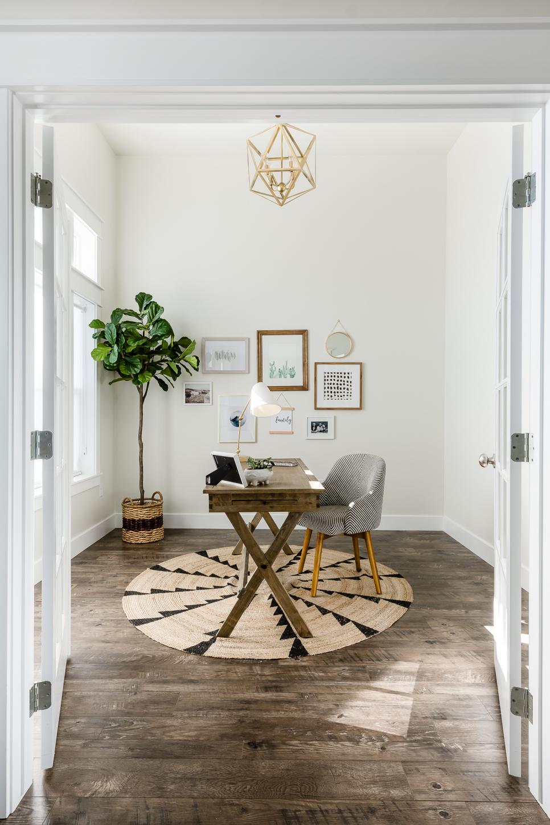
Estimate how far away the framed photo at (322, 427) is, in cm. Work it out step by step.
Opposite edges: (306, 427), (334, 427)
Actual span: about 27.2 cm
Span in pixels = 334 - 306 = 28 px
Focal length: about 510 px
Distance from the camera = focal length * actual span / span in pixels = 510 * 27.2 / 28 = 495.4 cm
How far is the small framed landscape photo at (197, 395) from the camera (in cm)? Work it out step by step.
Opposite edges: (183, 393), (212, 393)
Actual span: about 28.3 cm
Span in pixels = 212 - 183 = 29 px
Distance from the camera = focal length * actual span / span in pixels = 510 * 28.3 / 29 = 497.7 cm
